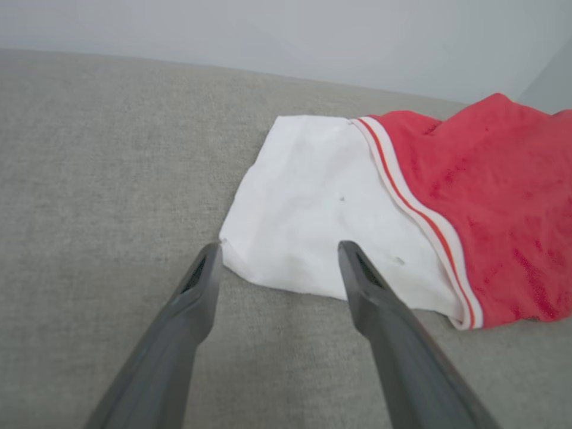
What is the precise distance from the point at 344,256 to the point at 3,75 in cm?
28.2

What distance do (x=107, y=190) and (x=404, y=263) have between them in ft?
0.540

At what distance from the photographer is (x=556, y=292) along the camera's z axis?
6.63 inches

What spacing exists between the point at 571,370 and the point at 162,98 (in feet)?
1.018

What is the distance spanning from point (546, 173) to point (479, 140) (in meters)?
0.055

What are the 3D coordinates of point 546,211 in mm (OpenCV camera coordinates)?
(182, -2, 201)

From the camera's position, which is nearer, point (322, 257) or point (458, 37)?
point (322, 257)

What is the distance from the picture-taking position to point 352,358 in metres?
0.130

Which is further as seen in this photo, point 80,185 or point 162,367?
point 80,185

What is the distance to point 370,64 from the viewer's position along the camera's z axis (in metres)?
0.472

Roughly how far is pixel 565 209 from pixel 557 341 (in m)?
0.103

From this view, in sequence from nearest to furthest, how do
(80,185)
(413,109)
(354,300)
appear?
(354,300) < (80,185) < (413,109)

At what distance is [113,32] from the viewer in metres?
0.344

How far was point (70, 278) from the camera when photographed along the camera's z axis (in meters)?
0.126

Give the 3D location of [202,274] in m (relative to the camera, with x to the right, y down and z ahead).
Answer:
(-0.025, 0.018, 0.088)

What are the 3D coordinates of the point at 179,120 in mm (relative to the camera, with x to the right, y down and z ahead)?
(-76, -67, 207)

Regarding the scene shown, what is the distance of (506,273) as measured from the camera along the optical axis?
171mm

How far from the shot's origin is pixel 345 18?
1.327ft

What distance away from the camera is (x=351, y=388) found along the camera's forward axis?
12.4 cm

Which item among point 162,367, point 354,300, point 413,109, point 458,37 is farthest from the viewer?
point 458,37

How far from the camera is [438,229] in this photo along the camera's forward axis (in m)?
0.171

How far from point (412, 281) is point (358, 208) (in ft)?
0.161

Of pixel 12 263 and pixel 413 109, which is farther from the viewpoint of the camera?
pixel 413 109
